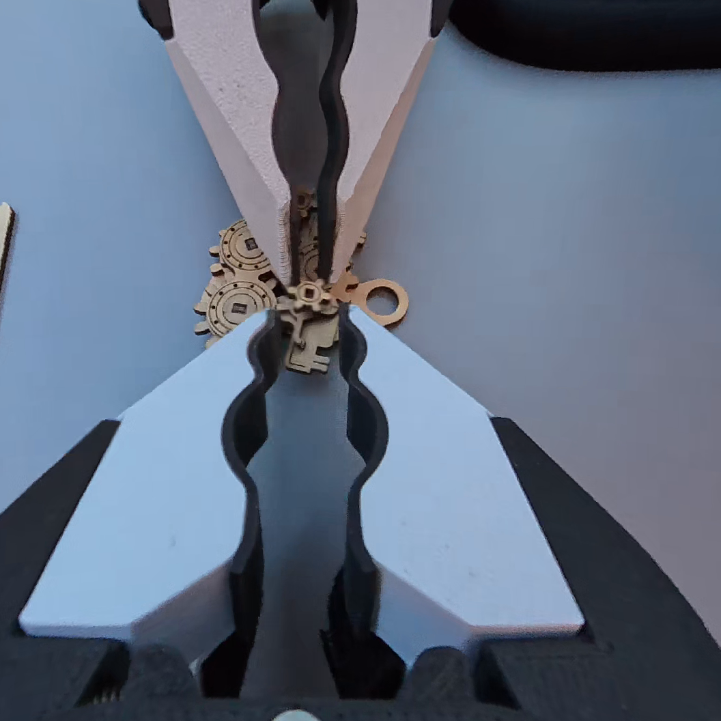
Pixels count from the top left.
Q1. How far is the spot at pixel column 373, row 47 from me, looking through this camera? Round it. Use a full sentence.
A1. Seen from the camera, the spot at pixel column 373, row 47 lies at a depth of 0.13 m.

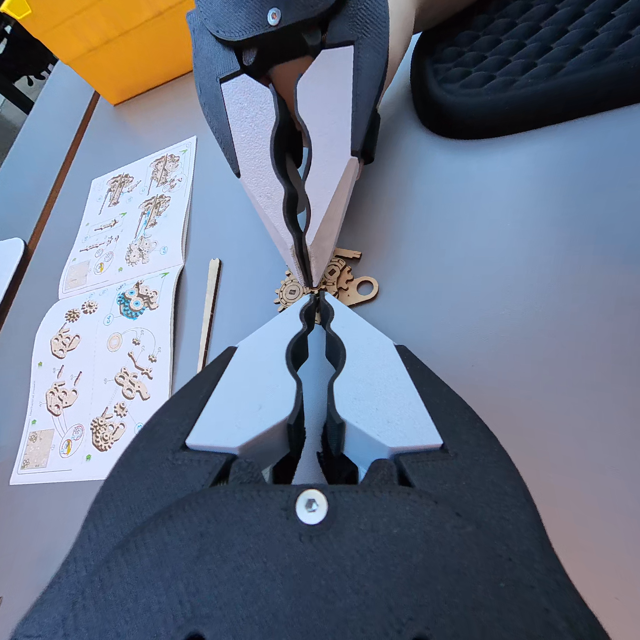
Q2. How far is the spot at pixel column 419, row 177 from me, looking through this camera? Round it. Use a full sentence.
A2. Seen from the camera, the spot at pixel column 419, row 177 lies at a depth of 0.18 m.

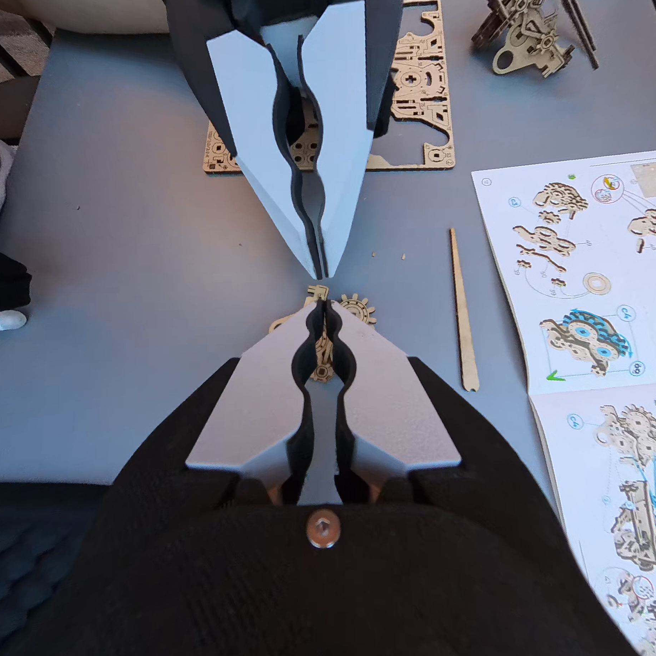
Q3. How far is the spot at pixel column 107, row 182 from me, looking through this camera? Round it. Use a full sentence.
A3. Seen from the camera, the spot at pixel column 107, row 182 lies at a depth of 0.21 m.

